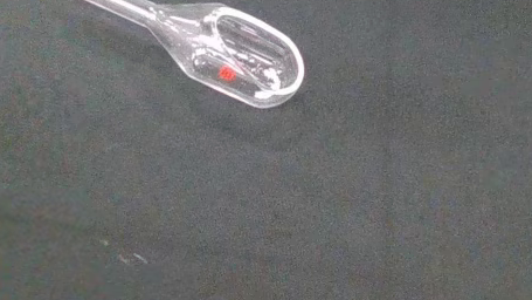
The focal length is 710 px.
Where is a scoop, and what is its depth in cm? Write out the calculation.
Position in the image: (218, 48)
Opposite edges: (176, 63), (204, 3)
Apparent size = sqrt((204 - 176)^2 + (63 - 3)^2) = 66 px
Physical size: about 3.0 cm
Depth = focal length * physical size / apparent size = 710 * 3.0 / 66 = 32.3 cm
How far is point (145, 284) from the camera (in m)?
0.267
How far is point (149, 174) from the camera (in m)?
0.293
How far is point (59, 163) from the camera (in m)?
0.285
